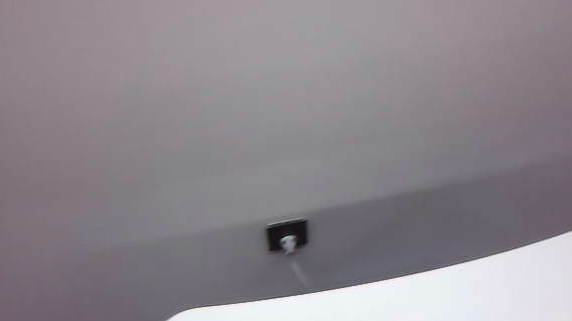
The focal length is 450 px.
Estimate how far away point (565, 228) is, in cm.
119.5
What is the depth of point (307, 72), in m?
0.687
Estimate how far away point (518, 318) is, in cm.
48.1
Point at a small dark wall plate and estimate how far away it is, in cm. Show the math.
Position in the image: (290, 227)
Edges: (268, 238), (306, 231)
Size in pixels = √((306 - 268)² + (238 - 231)²) = 39 px
Real size ≈ 8.1 cm
Distance = focal length · real size / size in pixels = 450 · 8.1 / 39 = 93.5 cm
